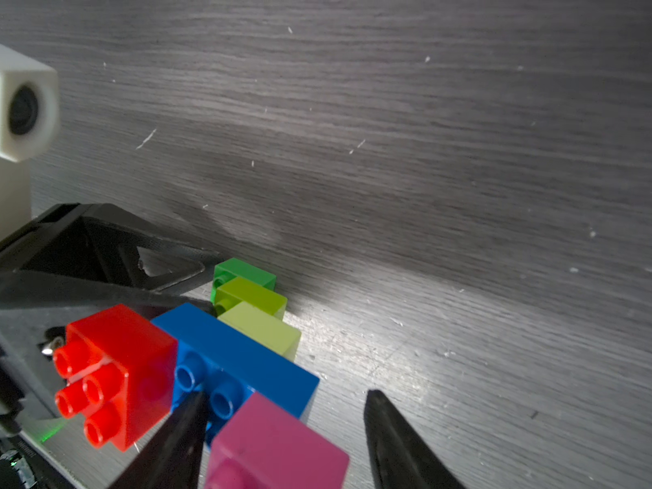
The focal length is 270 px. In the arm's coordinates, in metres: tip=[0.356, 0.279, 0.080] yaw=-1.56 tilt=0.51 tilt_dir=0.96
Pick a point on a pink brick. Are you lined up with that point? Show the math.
Pink brick: pixel (268, 452)
Going straight down, the gripper lands at: (295, 402)
Offset right in the picture ≈ 0.004 m
Offset up in the picture ≈ 0.006 m, after correcting for the viewing angle (in raw pixels, the point is below the landing spot)
Picture right, in the arm's axes = (cos(yaw), sin(yaw)) = (cos(-1.56), sin(-1.56)) = (0.011, -1.000)
Picture up, in the arm's axes = (-sin(yaw), cos(yaw)) = (1.000, 0.011)
Move = offset right × picture right + offset up × picture up = 0.004 × (0.011, -1.000) + 0.006 × (1.000, 0.011) = (0.006, -0.004) m
New position = tip + move = (0.356, 0.279) + (0.006, -0.004) = (0.362, 0.275) m
Distance to move = √(0.006² + (-0.004)²) = 0.007 m
Lined up (within 0.02 m)? 0.007 < 0.02, so yes
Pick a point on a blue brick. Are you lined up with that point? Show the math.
Blue brick: pixel (230, 367)
Going straight down, the gripper lands at: (295, 402)
Offset right in the picture ≈ -0.019 m
Offset up in the picture ≈ 0.014 m
Picture right, in the arm's axes = (cos(yaw), sin(yaw)) = (cos(-1.56), sin(-1.56)) = (0.011, -1.000)
Picture up, in the arm's axes = (-sin(yaw), cos(yaw)) = (1.000, 0.011)
Move = offset right × picture right + offset up × picture up = -0.019 × (0.011, -1.000) + 0.014 × (1.000, 0.011) = (0.014, 0.019) m
New position = tip + move = (0.356, 0.279) + (0.014, 0.019) = (0.370, 0.298) m
Distance to move = √(0.014² + 0.019²) = 0.024 m
Lined up (within 0.02 m)? 0.024 ≥ 0.02, so no
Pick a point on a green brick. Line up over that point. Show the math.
Green brick: pixel (238, 291)
Going straight down, the gripper lands at: (295, 402)
Offset right in the picture ≈ -0.047 m
Offset up in the picture ≈ 0.021 m
Picture right, in the arm's axes = (cos(yaw), sin(yaw)) = (cos(-1.56), sin(-1.56)) = (0.011, -1.000)
Picture up, in the arm's axes = (-sin(yaw), cos(yaw)) = (1.000, 0.011)
Move = offset right × picture right + offset up × picture up = -0.047 × (0.011, -1.000) + 0.021 × (1.000, 0.011) = (0.020, 0.047) m
New position = tip + move = (0.356, 0.279) + (0.020, 0.047) = (0.376, 0.326) m
Distance to move = √(0.020² + 0.047²) = 0.051 m
Lined up already (within 0.02 m)? 0.051 ≥ 0.02, so no
